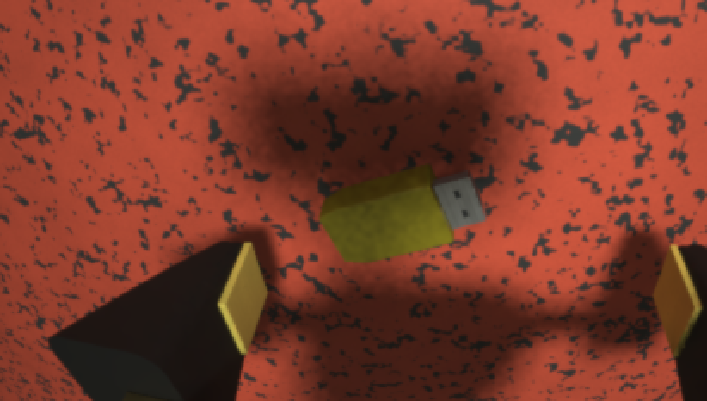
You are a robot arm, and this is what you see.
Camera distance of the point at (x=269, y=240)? 153 mm
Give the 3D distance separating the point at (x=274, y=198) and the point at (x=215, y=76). 37 mm
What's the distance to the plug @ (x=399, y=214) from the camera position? 127 mm
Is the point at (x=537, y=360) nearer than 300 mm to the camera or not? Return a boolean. true
